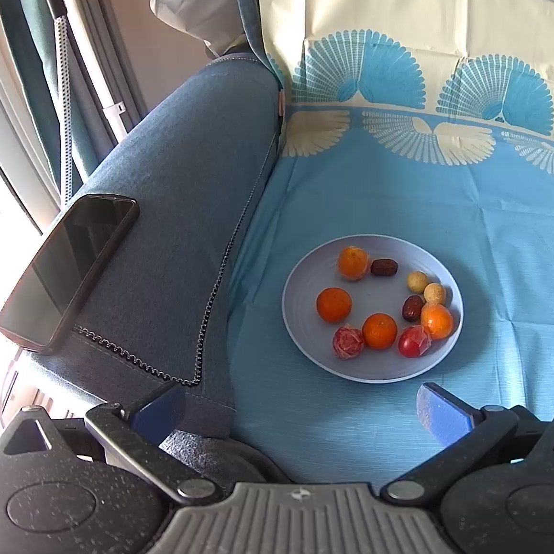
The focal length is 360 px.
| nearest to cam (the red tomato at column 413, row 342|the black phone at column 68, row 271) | the black phone |
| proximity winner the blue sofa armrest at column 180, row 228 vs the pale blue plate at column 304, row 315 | the blue sofa armrest |
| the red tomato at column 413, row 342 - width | 0.035 metres |
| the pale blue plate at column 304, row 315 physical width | 0.197 metres |
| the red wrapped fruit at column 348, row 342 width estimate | 0.030 metres |
